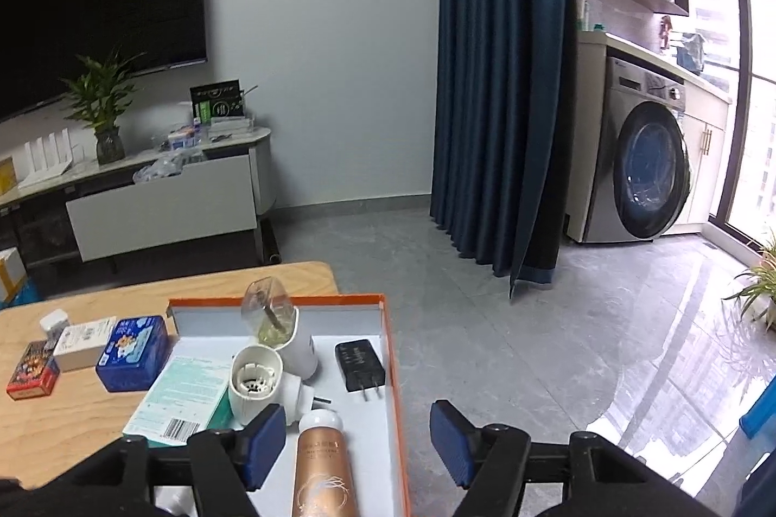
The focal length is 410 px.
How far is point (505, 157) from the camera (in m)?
1.099
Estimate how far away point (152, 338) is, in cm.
37.7
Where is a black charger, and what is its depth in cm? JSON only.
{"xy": [359, 364], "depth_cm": 35.3}
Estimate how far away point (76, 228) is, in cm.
102.3
